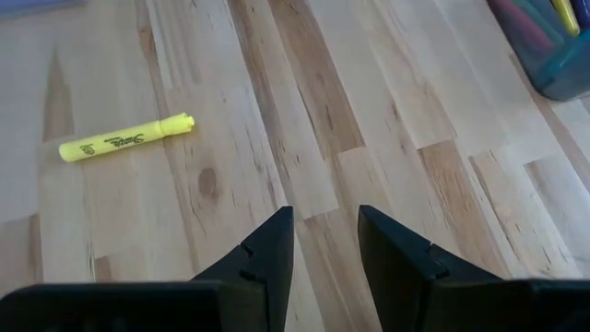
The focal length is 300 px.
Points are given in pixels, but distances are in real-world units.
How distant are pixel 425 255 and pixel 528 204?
0.270m

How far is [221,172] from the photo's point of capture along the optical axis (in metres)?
0.280

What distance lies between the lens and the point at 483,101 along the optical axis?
0.977 feet

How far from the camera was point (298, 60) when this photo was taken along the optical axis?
31.4 cm

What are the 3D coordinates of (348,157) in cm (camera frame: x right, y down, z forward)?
(4.6, -0.9, 28.3)

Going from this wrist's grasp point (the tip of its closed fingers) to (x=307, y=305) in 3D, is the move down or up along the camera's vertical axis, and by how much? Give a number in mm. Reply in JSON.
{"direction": "down", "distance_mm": 97}

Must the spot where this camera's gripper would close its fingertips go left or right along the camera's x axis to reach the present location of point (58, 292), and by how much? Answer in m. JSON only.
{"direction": "left", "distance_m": 0.040}

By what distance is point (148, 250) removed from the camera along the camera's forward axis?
261 millimetres

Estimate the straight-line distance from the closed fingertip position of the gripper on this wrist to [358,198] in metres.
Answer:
0.168

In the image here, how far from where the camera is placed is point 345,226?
10.43 inches

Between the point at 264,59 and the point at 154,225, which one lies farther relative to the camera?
the point at 264,59

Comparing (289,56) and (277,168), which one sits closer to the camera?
(277,168)

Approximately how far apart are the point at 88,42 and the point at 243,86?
0.183m

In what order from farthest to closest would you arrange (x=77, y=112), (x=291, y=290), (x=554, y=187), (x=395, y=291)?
(x=77, y=112) > (x=554, y=187) > (x=291, y=290) > (x=395, y=291)

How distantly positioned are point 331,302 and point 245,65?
0.243 metres

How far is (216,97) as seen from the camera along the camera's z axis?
303 millimetres

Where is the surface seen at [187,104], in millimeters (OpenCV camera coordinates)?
(-115, -63, 301)

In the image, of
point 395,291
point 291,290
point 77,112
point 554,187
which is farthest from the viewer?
point 77,112

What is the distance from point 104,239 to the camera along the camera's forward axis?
264 millimetres

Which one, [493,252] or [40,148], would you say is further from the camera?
[40,148]

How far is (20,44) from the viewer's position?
0.323 m

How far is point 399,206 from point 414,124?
0.274ft

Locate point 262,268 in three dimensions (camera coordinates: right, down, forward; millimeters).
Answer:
(-8, 21, 62)

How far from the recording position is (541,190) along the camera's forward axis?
0.890 feet

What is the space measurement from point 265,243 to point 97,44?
0.361 m

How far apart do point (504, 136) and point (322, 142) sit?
177 mm

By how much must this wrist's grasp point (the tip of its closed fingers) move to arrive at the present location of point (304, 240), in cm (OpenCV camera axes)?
(-0.7, 4.6, 15.3)
